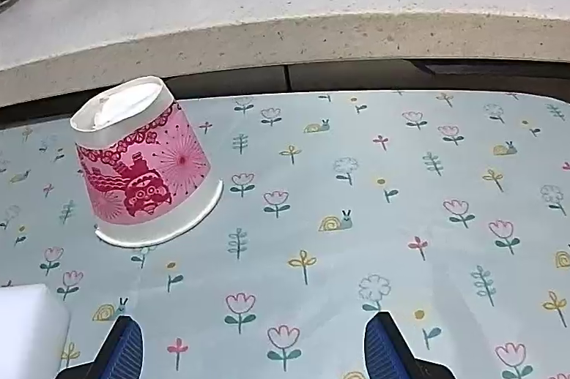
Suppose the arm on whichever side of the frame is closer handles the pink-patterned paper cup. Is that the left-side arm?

yes

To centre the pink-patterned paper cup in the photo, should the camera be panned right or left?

left

